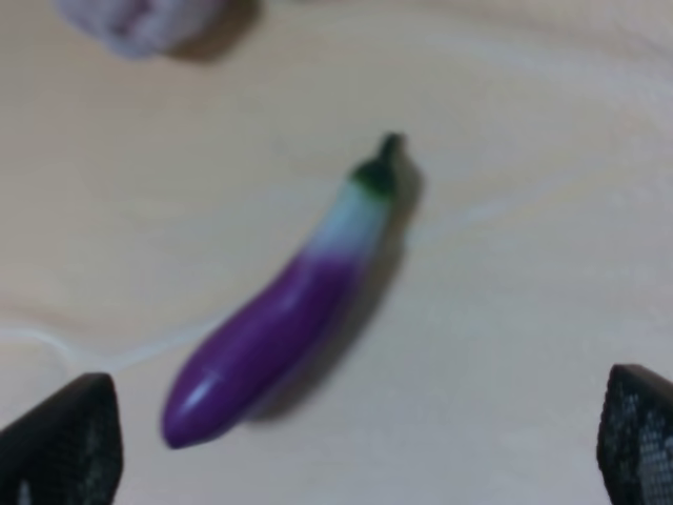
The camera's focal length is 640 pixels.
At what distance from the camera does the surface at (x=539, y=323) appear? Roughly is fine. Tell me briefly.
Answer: Approximately 13 inches.
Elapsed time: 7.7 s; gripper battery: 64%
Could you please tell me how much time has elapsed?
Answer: The elapsed time is 7.7 seconds.
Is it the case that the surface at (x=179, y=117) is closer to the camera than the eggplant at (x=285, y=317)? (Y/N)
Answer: N
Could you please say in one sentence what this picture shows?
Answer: A toy-like eggplant lies on a pale surface between two gripper fingers, with part of a blurry grayish-purple object at the top left.
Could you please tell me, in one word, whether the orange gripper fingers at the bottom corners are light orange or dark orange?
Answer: Black
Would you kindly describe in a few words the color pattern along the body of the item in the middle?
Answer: Purple fading to white
